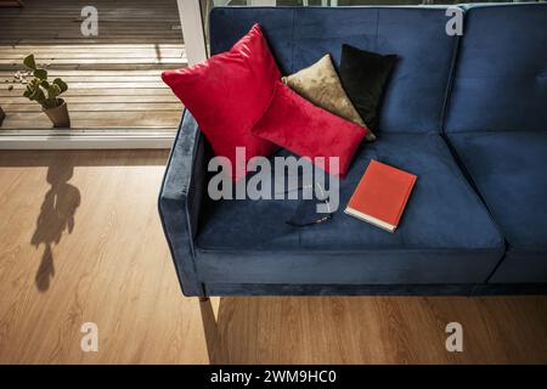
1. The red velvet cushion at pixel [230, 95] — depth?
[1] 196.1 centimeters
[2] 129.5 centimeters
[2]
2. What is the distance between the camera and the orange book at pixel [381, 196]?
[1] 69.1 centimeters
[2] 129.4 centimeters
[2]
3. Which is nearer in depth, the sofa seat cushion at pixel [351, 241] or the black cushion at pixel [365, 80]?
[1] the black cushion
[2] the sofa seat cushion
[2]
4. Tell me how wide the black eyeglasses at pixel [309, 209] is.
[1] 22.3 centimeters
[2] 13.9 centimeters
[2]
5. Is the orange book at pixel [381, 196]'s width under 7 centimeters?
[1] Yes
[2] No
[2]
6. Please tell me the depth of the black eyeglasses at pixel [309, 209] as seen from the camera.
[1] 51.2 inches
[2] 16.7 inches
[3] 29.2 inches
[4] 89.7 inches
[1]
